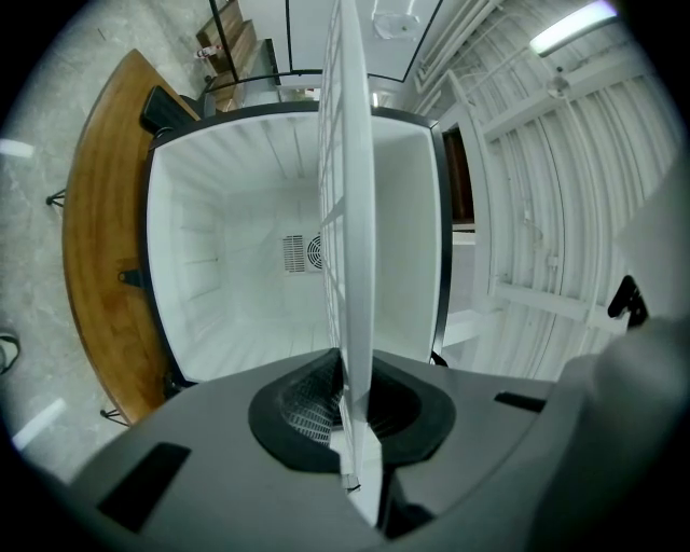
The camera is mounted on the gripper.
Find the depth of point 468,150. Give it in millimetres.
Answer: 1268 millimetres, roughly.
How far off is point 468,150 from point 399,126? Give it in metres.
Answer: Around 1.973 metres.
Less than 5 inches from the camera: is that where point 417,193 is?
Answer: no
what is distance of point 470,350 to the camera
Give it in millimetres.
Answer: About 1549 millimetres from the camera.
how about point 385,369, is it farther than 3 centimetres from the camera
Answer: yes
